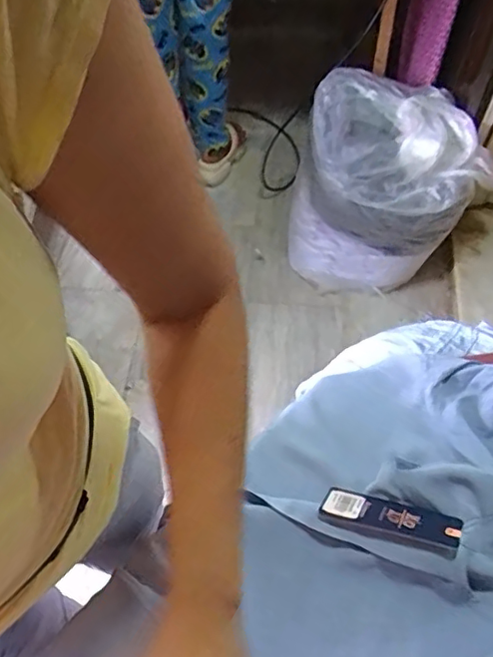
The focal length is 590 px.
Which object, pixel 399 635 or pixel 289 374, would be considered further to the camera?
pixel 289 374

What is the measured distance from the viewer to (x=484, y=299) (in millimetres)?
1777

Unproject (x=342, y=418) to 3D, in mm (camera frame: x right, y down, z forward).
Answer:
(102, 97, 619)

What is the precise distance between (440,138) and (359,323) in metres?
0.52

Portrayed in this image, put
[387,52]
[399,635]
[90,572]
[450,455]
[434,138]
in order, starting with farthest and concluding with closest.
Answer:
[387,52], [434,138], [90,572], [450,455], [399,635]

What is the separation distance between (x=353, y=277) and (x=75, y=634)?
138.8 cm

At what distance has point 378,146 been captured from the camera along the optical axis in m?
1.65

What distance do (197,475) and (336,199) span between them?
1.28 meters

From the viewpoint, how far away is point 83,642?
47.7cm

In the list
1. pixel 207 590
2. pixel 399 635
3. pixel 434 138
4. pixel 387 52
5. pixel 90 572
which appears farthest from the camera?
pixel 387 52

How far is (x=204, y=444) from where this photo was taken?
0.39 metres

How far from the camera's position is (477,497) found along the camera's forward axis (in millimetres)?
514

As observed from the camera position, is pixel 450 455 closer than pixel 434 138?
Yes

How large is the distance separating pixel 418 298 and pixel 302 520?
137.3cm

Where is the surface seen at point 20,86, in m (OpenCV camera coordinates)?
(-0.086, -0.091, 0.230)

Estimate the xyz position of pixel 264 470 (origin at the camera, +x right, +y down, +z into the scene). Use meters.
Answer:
(0.019, 0.151, 0.608)

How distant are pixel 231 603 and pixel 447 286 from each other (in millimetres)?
1512

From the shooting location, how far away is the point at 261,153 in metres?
2.15

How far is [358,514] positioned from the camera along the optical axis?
516mm

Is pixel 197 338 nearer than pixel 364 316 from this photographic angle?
Yes

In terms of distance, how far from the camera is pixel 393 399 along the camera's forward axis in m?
0.62

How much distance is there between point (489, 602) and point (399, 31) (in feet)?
5.89

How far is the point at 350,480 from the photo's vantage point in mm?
561
